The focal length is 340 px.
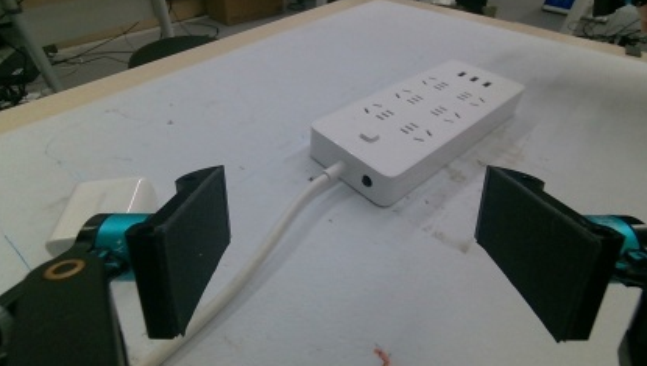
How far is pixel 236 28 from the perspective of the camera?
2511 mm

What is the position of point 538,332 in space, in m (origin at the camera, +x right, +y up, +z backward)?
(0.116, -0.081, -0.181)

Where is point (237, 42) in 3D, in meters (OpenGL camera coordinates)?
(-0.127, 0.207, -0.497)

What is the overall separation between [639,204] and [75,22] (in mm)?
2008

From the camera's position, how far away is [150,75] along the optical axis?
0.41 m

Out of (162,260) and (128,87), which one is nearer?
(162,260)

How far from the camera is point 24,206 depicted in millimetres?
235

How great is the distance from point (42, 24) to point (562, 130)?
192.6cm

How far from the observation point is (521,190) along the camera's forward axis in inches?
3.38

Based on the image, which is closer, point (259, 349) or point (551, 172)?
point (259, 349)

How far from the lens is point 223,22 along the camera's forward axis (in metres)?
2.57

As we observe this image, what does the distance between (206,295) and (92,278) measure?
13.8cm

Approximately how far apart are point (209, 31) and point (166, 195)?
100.19 inches

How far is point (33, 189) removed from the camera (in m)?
0.25

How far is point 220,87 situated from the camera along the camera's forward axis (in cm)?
37.0

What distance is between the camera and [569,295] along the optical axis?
0.07 metres

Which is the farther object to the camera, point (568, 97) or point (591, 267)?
point (568, 97)

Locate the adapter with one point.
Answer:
[102, 209]
